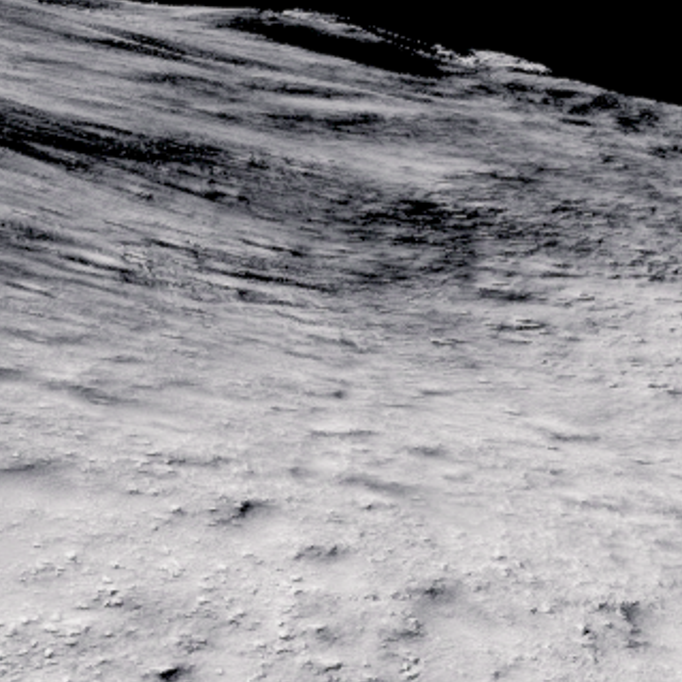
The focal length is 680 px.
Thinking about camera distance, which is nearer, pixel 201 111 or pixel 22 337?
pixel 22 337

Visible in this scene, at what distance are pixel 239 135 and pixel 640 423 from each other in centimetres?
3679

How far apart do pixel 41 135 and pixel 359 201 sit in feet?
52.2

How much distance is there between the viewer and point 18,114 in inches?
1232

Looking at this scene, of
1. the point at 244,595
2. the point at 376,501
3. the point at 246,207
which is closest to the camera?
the point at 244,595

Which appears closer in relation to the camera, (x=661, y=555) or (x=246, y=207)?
(x=661, y=555)

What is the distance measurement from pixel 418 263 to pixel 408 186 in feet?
52.4

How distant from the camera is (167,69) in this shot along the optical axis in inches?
2782

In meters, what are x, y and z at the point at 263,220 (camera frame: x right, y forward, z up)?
(-3.26, 29.06, 5.30)

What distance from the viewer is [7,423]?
7.91m

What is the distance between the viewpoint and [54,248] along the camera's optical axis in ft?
56.3

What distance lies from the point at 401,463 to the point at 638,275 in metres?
28.9

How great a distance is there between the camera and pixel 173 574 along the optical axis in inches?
235

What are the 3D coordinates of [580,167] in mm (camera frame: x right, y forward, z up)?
(24508, 66708, 17904)

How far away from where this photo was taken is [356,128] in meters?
63.6

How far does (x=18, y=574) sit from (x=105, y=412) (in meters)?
3.81

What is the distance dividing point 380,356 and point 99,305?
21.8ft

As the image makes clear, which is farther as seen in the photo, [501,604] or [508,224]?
[508,224]

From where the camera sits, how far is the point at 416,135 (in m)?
66.5

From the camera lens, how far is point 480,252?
33.2m

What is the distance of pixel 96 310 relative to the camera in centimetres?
1369

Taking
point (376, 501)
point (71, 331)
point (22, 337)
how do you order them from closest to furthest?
point (376, 501)
point (22, 337)
point (71, 331)

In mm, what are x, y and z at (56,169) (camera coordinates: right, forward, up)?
(-10579, 25608, 6555)
